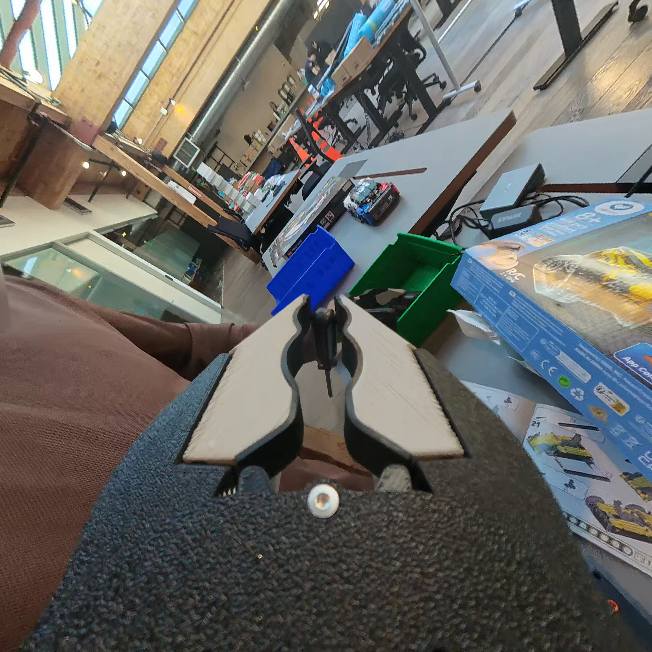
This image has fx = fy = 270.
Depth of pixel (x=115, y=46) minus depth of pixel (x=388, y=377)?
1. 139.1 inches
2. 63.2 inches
1
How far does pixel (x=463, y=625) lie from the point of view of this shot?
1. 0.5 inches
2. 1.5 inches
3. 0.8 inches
2
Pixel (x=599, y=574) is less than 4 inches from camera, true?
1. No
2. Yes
1
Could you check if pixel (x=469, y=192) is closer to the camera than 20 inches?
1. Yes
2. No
2
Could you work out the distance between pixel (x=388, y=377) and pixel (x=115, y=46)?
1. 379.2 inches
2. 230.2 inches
2
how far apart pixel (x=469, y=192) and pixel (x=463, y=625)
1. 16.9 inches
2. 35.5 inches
2
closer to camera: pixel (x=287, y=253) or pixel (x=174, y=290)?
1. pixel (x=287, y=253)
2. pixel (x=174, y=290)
1
